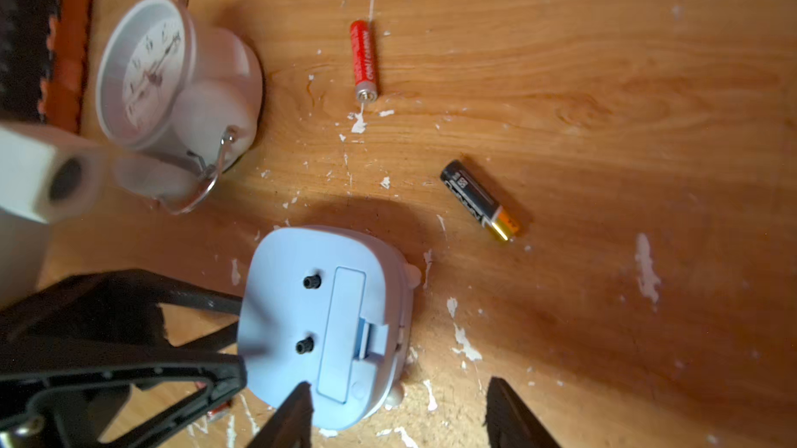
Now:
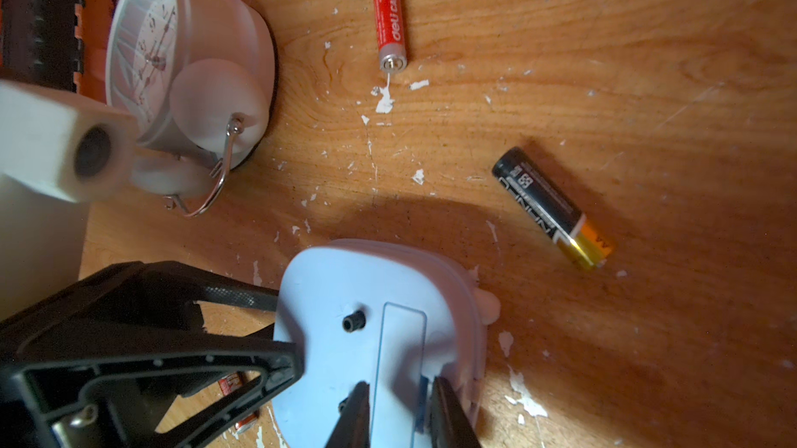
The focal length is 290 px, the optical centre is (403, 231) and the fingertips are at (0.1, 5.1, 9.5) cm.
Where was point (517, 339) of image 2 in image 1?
[459, 302]
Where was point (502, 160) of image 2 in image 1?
[446, 168]
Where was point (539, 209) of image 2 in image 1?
[472, 203]
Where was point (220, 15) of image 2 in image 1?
[216, 44]
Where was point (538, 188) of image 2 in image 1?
[471, 188]
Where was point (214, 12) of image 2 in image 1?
[211, 41]
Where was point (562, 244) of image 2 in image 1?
[488, 227]
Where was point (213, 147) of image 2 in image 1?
[207, 153]
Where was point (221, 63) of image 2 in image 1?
[218, 84]
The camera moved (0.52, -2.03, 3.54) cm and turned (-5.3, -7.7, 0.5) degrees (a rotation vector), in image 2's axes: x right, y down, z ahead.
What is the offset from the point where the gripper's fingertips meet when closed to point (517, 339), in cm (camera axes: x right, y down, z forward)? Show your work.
In image 1: (459, 302)
Lens distortion: small
Corrected for the turn = (459, 302) rotated by (5.3, 7.7, -0.5) degrees = (500, 275)
Parallax in y = 275 - 339 = -64 px
Pixels from centre = 275 - 231 = 44 px
Depth = (focal length · move down - pixels from centre · move ahead) / parallax = (290 · (-2.03) - 44 · 3.54) / (-64) = (-588.7 - 155.76) / (-64) = -744.46 / (-64) = 11.6 cm
Right of the camera ≈ 4.6 cm
Down from the camera ≈ 4.0 cm
From the fingertips = (right, down, depth) - fingertips = (4.6, 4.0, 11.6) - (0.1, 5.1, 9.5) = (4.5, -1.1, 2.1) cm
Would closing now pinch that exact spot? no
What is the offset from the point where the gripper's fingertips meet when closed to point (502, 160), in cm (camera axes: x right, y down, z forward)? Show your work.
In image 1: (446, 168)
Lens distortion: small
Corrected for the turn = (446, 168) rotated by (5.3, 7.7, -0.5) degrees = (488, 136)
Parallax in y = 136 - 160 = -24 px
Pixels from centre = 136 - 231 = -95 px
Depth = (focal length · move down - pixels from centre · move ahead) / parallax = (290 · (-2.03) - (-95) · 3.54) / (-24) = (-588.7 - (-336.3)) / (-24) = -252.4 / (-24) = 10.5 cm
Right of the camera ≈ 3.6 cm
Down from the camera ≈ -2.4 cm
From the fingertips = (right, down, depth) - fingertips = (3.6, -2.4, 10.5) - (0.1, 5.1, 9.5) = (3.5, -7.5, 1.0) cm
Would closing now pinch that exact spot? no
